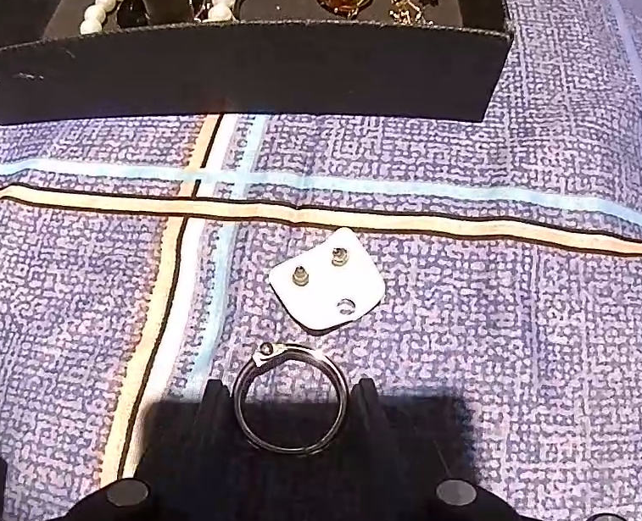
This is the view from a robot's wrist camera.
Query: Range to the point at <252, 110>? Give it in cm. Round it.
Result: 18 cm
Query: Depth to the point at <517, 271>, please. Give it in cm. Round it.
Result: 15 cm
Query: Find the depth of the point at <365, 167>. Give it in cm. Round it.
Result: 17 cm
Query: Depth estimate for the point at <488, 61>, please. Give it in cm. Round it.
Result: 15 cm
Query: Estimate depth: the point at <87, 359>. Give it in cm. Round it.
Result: 14 cm
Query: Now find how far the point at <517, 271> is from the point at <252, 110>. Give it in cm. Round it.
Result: 10 cm
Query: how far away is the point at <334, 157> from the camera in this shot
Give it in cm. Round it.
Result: 17 cm
